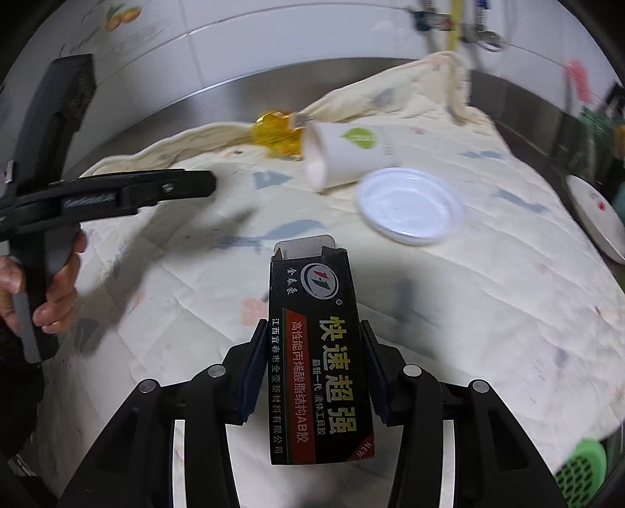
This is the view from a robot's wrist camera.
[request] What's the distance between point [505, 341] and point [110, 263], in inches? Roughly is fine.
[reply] Just about 16 inches.
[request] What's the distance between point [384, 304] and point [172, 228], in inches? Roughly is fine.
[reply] Just about 9 inches.
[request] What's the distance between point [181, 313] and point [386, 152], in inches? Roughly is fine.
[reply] Just about 9 inches.
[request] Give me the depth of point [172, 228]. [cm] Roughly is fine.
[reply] It's about 23 centimeters away.
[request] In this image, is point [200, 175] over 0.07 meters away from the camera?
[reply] Yes.
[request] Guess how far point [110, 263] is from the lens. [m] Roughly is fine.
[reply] Approximately 0.22 meters.
